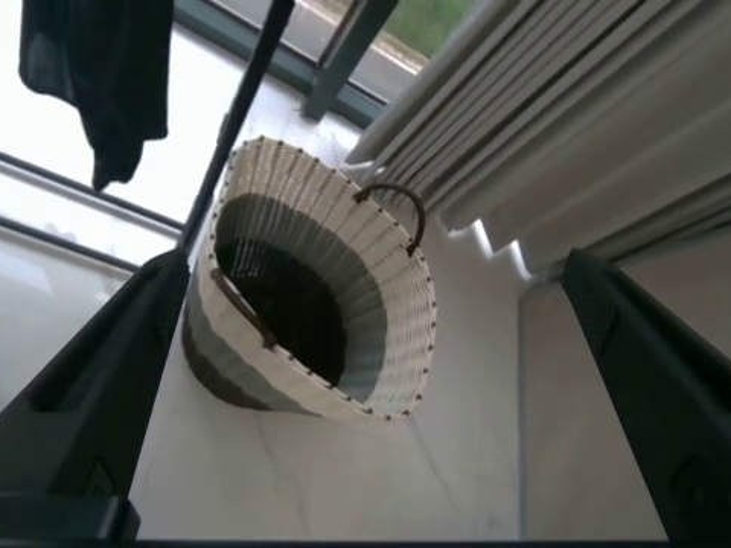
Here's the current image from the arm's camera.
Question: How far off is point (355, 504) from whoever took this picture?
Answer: The z-distance from the camera to point (355, 504) is 124.3cm.

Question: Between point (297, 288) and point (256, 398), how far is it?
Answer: Straight-line distance, point (256, 398) to point (297, 288): 30.5cm.

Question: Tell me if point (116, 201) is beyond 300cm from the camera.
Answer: No.

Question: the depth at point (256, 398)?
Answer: From the viewpoint of this photo, point (256, 398) is 106.8cm away.

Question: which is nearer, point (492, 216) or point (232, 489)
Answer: Between point (232, 489) and point (492, 216), the nearer to the camera turns out to be point (232, 489).

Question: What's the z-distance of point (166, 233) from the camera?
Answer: From the look of it, point (166, 233) is 115.5cm from the camera.

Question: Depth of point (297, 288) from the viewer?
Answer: In camera coordinates, point (297, 288) has a depth of 125.0cm.

